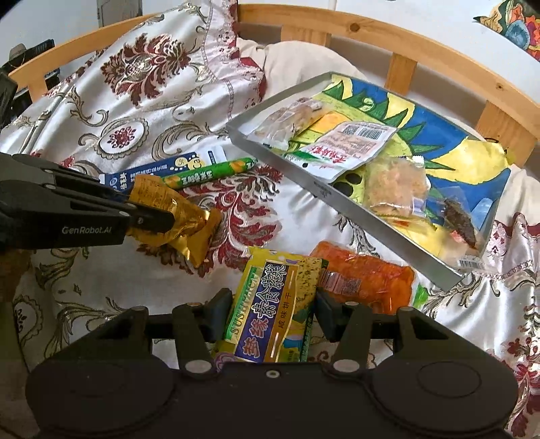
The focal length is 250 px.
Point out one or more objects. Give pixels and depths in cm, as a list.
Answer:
- green sausage stick (209, 174): 28.6 cm
- grey metal tray (388, 233): 21.6 cm
- orange snack pack (365, 280): 18.5 cm

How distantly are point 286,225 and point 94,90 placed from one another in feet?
1.22

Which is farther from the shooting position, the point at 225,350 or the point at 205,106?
the point at 205,106

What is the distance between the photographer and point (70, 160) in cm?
24.5

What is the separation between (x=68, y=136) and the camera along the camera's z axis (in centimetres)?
26.1

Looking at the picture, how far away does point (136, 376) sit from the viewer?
4.7 cm

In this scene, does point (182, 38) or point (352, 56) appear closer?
point (182, 38)

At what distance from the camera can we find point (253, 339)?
118mm

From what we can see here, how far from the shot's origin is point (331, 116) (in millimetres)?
363

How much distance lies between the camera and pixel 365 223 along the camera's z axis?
0.768 ft

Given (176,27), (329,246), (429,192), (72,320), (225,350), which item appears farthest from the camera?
(176,27)

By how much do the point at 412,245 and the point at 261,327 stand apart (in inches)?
5.99

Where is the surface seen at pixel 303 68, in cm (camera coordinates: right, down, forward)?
(6.0, -31.2, 40.4)

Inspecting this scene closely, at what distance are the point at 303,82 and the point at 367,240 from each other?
0.31 m

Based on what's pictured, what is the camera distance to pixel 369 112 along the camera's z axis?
1.175ft

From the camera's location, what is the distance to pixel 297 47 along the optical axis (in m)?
0.41

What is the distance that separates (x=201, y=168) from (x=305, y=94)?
24.4cm

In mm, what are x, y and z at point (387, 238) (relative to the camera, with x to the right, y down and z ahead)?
(108, 5, 220)
